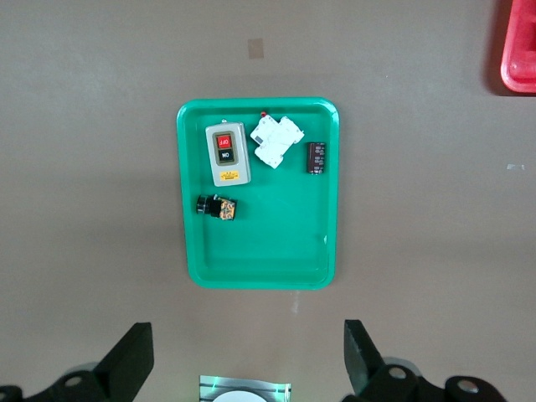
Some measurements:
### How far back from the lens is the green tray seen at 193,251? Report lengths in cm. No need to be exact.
58

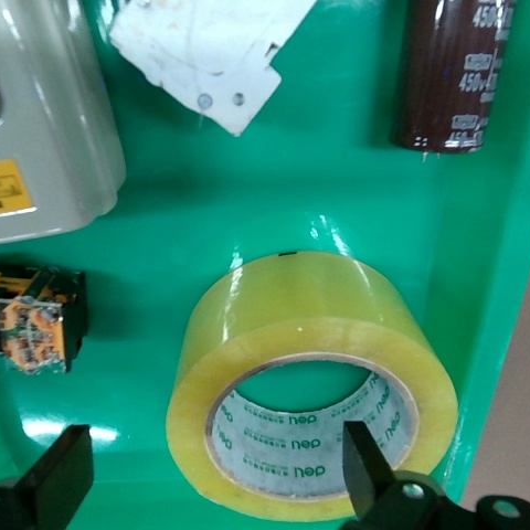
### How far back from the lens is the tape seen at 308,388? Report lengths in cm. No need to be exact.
22

